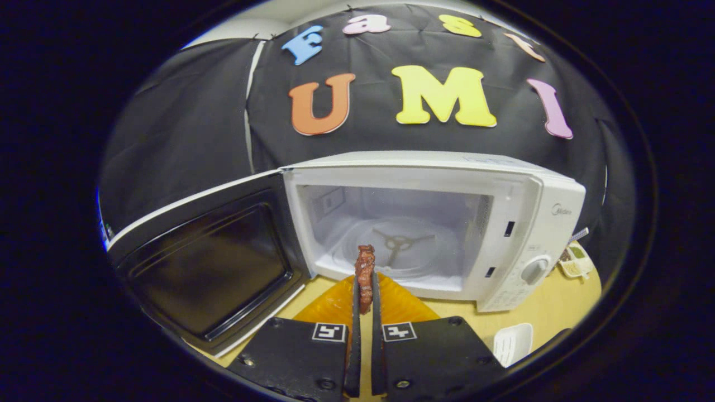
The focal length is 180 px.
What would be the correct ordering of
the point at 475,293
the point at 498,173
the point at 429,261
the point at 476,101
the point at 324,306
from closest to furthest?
1. the point at 324,306
2. the point at 498,173
3. the point at 475,293
4. the point at 429,261
5. the point at 476,101

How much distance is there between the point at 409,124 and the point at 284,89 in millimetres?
584

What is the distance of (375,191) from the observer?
1.662 feet

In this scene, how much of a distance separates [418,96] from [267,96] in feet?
2.184

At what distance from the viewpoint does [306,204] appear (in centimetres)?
31.8

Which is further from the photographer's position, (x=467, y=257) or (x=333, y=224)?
(x=333, y=224)

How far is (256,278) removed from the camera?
0.745 ft

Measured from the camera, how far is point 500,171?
0.147m

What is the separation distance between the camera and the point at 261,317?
208 millimetres

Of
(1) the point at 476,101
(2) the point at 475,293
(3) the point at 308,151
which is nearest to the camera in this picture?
(2) the point at 475,293

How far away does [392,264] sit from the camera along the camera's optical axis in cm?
31.6

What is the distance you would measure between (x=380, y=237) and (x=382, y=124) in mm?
438

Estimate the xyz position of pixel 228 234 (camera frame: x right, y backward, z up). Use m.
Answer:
(-0.171, -0.186, -0.044)

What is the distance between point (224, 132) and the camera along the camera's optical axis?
66.4 cm

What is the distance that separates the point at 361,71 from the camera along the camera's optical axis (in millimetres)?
516

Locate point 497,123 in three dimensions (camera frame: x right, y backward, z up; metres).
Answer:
(0.466, -0.398, 0.311)

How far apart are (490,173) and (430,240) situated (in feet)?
0.814

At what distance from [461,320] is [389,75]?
0.744 meters

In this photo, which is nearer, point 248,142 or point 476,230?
point 476,230

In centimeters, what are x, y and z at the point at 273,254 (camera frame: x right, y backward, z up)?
(-14.2, -26.6, -9.4)

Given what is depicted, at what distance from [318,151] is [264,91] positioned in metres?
0.484

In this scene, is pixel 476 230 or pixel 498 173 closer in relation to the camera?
pixel 498 173

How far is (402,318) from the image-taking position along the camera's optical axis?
2.89 inches
